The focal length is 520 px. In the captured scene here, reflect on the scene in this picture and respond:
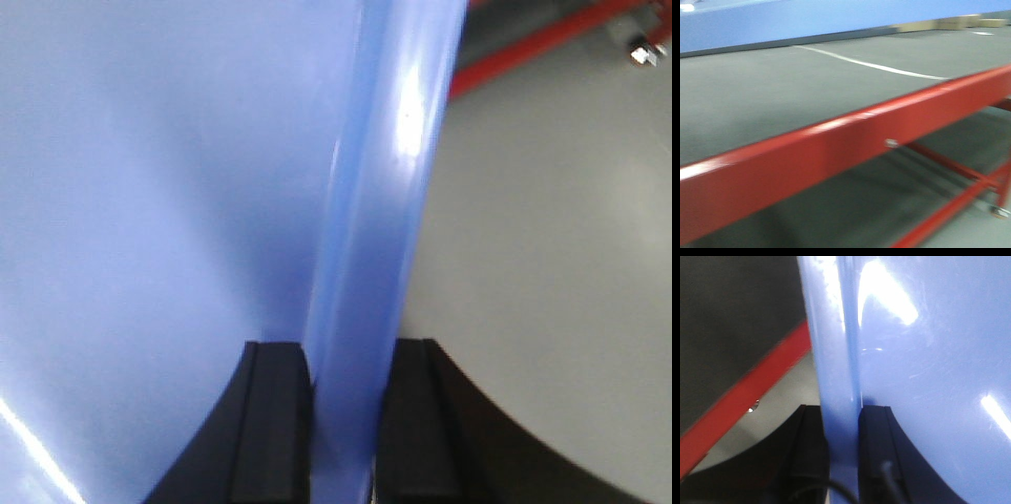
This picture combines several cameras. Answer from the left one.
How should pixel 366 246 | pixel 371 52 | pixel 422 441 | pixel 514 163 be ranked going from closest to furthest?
pixel 422 441 < pixel 366 246 < pixel 371 52 < pixel 514 163

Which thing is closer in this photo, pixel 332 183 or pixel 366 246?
pixel 366 246

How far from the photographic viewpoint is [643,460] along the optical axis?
3.738 ft

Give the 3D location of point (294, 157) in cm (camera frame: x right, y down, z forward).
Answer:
(-1.2, -2.3, 15.6)

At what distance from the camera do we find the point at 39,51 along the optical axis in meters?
0.152

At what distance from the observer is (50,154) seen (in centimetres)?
15.5

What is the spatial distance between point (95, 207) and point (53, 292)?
0.029 meters

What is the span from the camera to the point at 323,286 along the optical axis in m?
0.150

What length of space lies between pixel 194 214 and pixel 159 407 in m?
0.062

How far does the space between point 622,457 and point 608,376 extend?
0.249 meters

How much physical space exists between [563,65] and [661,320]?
1.937ft

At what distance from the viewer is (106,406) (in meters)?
0.161

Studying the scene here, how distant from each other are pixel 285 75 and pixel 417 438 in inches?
4.28

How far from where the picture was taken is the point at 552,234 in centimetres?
104.5

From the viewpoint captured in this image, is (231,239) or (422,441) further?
(231,239)

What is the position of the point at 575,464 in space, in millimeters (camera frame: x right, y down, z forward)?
(33, 32, 72)

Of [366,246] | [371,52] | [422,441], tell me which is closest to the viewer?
[422,441]

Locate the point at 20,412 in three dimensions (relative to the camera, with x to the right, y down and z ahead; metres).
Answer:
(-0.097, 0.055, 0.161)

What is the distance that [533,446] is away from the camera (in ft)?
0.244

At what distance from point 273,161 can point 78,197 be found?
5.9 centimetres

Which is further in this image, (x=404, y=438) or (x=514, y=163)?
(x=514, y=163)

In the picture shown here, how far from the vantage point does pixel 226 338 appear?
165 millimetres

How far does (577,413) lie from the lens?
91.6cm
